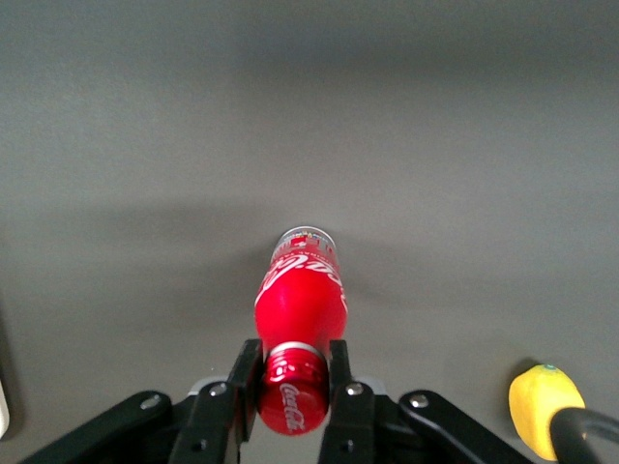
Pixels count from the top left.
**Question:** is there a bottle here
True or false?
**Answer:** true

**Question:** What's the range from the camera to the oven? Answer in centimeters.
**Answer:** not in frame

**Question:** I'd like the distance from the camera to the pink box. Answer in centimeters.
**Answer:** not in this picture

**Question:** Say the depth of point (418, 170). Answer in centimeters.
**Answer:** roughly 29.7 centimetres

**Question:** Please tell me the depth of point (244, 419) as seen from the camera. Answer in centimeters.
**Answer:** roughly 12.4 centimetres

